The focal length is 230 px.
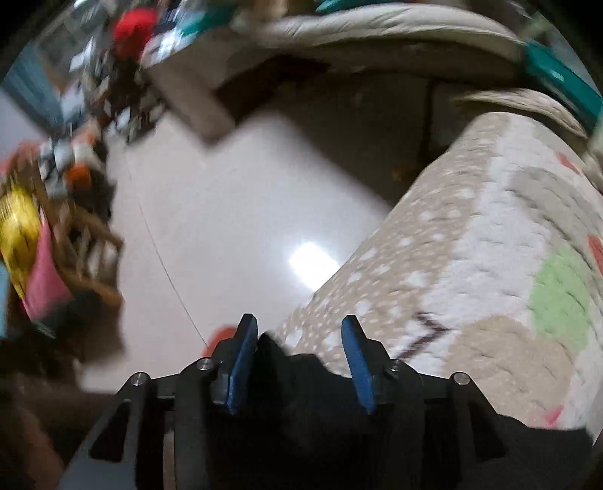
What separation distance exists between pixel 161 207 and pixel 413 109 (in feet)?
3.35

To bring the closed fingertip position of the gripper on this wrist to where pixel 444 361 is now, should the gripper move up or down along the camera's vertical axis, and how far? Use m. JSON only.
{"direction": "down", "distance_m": 0.025}

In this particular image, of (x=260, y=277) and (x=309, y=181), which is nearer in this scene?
(x=260, y=277)

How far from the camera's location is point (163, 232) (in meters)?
0.69

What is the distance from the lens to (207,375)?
6.8 cm

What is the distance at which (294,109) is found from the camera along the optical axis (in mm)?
782

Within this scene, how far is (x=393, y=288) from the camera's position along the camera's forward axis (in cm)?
15.5

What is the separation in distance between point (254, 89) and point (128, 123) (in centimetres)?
136.0

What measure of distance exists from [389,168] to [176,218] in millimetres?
686

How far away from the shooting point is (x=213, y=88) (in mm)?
643

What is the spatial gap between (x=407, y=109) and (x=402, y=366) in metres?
0.92

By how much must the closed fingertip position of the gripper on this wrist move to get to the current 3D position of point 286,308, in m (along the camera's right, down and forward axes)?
(-0.026, 0.071, 0.374)

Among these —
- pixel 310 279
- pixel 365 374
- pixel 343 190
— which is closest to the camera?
pixel 365 374

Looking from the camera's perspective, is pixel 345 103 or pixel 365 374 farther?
pixel 345 103

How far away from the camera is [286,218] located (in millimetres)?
591

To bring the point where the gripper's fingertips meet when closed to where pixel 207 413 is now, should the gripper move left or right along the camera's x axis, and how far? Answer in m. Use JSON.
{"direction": "left", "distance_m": 0.027}

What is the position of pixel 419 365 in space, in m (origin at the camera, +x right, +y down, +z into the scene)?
(0.072, 0.063, 0.115)

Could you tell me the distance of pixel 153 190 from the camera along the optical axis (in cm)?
80.6

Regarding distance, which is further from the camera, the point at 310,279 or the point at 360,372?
the point at 310,279

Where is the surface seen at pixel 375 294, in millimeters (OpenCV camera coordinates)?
(56, 25, 162)

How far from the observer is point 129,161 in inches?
39.92

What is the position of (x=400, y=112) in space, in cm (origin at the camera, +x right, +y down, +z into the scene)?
(37.4, -53.9, 66.4)

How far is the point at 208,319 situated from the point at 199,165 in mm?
586

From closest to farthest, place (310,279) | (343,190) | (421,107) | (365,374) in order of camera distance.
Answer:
1. (365,374)
2. (310,279)
3. (343,190)
4. (421,107)

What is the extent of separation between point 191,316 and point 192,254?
17.9 cm

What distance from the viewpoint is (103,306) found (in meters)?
0.62

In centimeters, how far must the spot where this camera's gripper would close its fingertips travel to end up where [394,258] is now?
9.4
